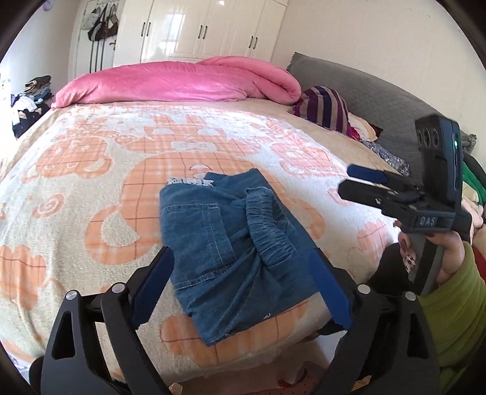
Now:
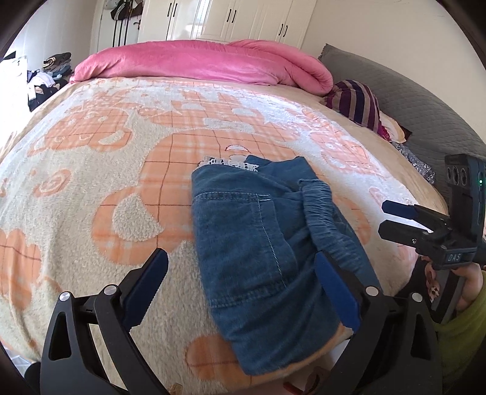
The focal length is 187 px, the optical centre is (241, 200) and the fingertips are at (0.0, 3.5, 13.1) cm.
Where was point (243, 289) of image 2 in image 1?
[196, 274]
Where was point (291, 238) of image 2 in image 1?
[232, 235]
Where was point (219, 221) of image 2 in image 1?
[178, 226]
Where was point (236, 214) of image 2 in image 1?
[190, 220]
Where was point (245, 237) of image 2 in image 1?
[197, 236]
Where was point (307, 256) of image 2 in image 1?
[247, 248]
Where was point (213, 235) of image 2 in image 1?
[174, 237]
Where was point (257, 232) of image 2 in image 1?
[205, 232]
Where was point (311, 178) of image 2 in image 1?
[258, 186]
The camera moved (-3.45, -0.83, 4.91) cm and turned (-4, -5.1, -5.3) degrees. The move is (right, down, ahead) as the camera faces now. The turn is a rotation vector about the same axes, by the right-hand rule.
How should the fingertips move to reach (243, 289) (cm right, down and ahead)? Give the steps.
Match in image 1: (196, 274)
Lens distortion: too large to triangulate
Estimated depth ≈ 11.7 cm
Right of the camera ≈ 0.1 cm
Down from the camera ≈ 6.1 cm
Offset = (right, down, depth) - fingertips = (0.1, 6.1, 11.7) - (0.0, 3.5, 13.1) = (0.1, 2.6, -1.4) cm
Between the fingers? no
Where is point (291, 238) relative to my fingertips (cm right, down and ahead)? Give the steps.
Match in image 1: (232, 235)
Lens distortion: small
Corrected for the turn = (232, 235) rotated by (4, 5.1, 5.3) degrees = (246, 221)
Disparity in x = 246 - 291 = -45 px
Pixels from centre = 246 - 241 = 5 px
Depth = (focal length * move right - pixels from centre * move ahead) / disparity = (187 * (-3.45) - 5 * 4.91) / (-45) = (-645.15 - 24.55) / (-45) = -669.7 / (-45) = 14.9 cm
Right of the camera ≈ 4.1 cm
Down from the camera ≈ 3.2 cm
Offset = (right, down, depth) - fingertips = (4.1, 3.2, 14.9) - (0.0, 3.5, 13.1) = (4.1, -0.3, 1.8) cm
Between the fingers? no
